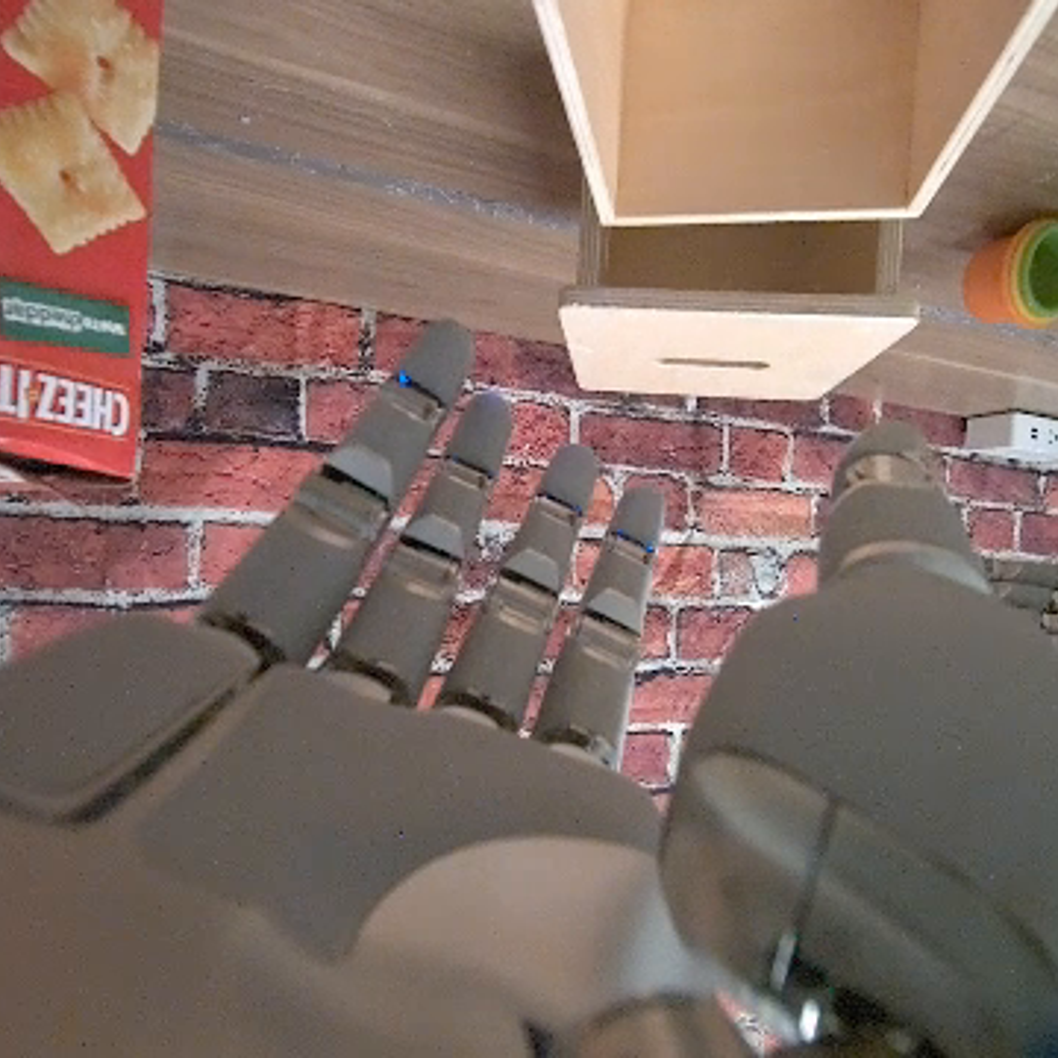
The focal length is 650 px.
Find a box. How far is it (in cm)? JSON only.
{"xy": [777, 107], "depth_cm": 23.4}
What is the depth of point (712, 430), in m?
0.794
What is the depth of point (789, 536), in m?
0.832
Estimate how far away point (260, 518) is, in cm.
63.2
